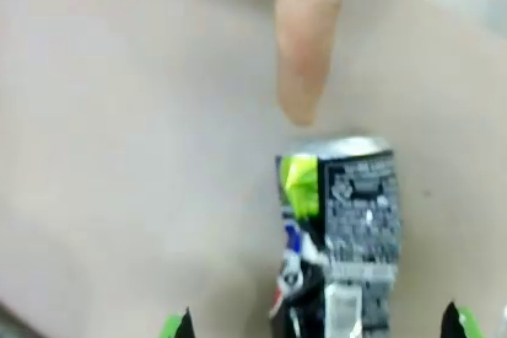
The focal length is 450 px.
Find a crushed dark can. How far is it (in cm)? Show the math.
Location: (335, 267)
Opposite edges: (281, 264), (397, 268)
Size in pixels = sqrt((397 - 281)^2 + (268 - 264)^2) = 116 px
Real size: about 5.1 cm
Distance from the camera = focal length * real size / size in pixels = 450 * 5.1 / 116 = 19.8 cm
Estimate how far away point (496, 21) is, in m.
1.09
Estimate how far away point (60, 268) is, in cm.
23.1
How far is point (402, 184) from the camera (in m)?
0.22
